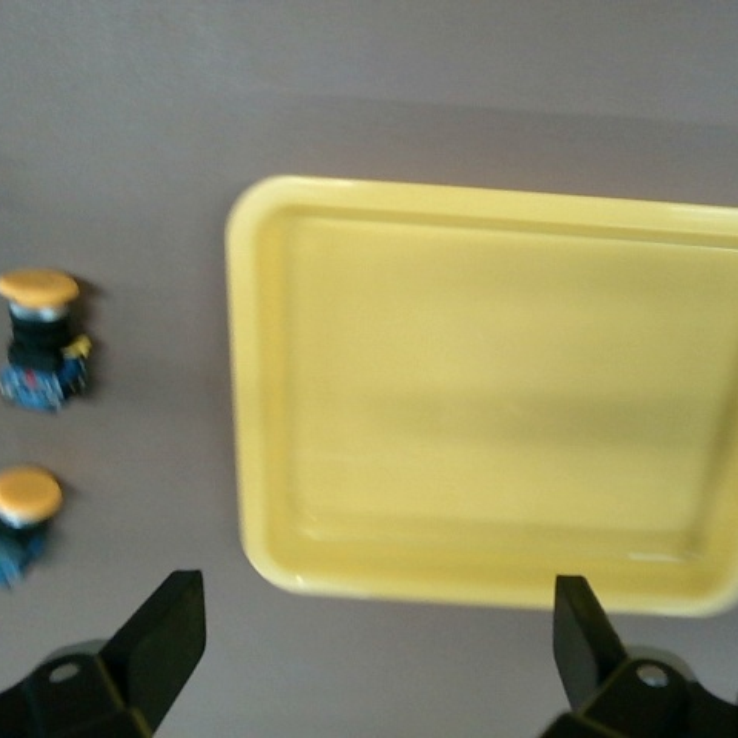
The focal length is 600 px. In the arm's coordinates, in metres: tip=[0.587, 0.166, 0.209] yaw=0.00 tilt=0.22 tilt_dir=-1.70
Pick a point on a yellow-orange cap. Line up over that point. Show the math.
Yellow-orange cap: pixel (26, 495)
Where the gripper would land: (413, 355)
Offset right in the picture: about -0.251 m
Offset up in the picture: about -0.087 m
Picture right, in the arm's axes = (cos(yaw), sin(yaw)) = (cos(0.00), sin(0.00)) = (1.000, 0.000)
Picture up, in the arm's axes = (-sin(yaw), cos(yaw)) = (0.000, 1.000)
Move = offset right * picture right + offset up * picture up = -0.251 * (1.000, 0.000) + (-0.087) * (0.000, 1.000) = (-0.251, -0.087) m
Goal = tip + move = (0.587, 0.166) + (-0.251, -0.087) = (0.336, 0.079) m
Distance to move = sqrt((-0.251)^2 + (-0.087)^2) = 0.266 m
Lined up before the move (within 0.02 m)? 0.266 >= 0.02, so no
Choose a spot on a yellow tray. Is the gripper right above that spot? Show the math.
Yellow tray: pixel (501, 391)
Where the gripper would land: (413, 355)
Offset right in the picture: about 0.055 m
Offset up in the picture: about -0.024 m
Picture right, in the arm's axes = (cos(yaw), sin(yaw)) = (cos(0.00), sin(0.00)) = (1.000, 0.000)
Picture up, in the arm's axes = (-sin(yaw), cos(yaw)) = (0.000, 1.000)
Move = offset right * picture right + offset up * picture up = 0.055 * (1.000, 0.000) + (-0.024) * (0.000, 1.000) = (0.055, -0.024) m
Goal = tip + move = (0.587, 0.166) + (0.055, -0.024) = (0.642, 0.142) m
Distance to move = sqrt(0.055^2 + (-0.024)^2) = 0.060 m
Lined up (within 0.02 m)? 0.060 >= 0.02, so no
